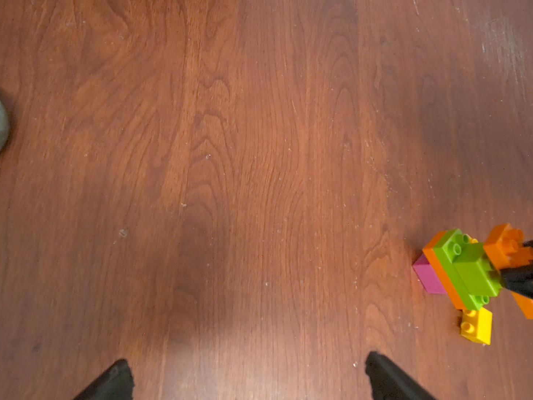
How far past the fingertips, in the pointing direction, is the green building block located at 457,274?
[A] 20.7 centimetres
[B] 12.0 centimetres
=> [B]
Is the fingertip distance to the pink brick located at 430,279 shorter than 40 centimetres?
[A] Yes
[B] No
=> [A]
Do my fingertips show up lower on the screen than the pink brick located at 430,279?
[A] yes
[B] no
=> [A]
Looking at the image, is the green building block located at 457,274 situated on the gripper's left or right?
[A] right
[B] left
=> [A]
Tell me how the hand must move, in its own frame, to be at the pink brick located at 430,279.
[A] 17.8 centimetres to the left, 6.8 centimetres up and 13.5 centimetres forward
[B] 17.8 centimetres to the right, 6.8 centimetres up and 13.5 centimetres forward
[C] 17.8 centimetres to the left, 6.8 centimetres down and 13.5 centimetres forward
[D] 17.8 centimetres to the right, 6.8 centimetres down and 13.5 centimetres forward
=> [D]
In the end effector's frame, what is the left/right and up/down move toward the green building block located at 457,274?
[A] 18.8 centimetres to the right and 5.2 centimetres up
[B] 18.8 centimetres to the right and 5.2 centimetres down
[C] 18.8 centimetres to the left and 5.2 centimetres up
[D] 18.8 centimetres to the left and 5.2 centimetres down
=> [B]
